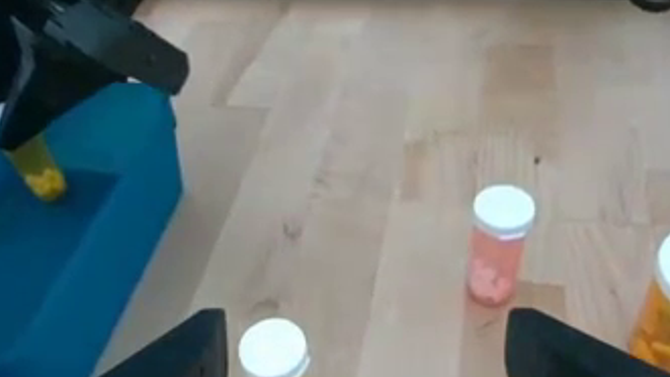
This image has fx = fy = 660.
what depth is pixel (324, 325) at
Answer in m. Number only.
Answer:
0.326
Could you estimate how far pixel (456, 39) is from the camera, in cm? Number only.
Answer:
49.4
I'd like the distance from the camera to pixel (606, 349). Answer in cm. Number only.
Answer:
8.8
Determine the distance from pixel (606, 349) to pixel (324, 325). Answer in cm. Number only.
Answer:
24.6
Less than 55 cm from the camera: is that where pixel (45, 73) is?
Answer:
Yes
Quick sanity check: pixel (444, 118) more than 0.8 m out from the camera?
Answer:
No
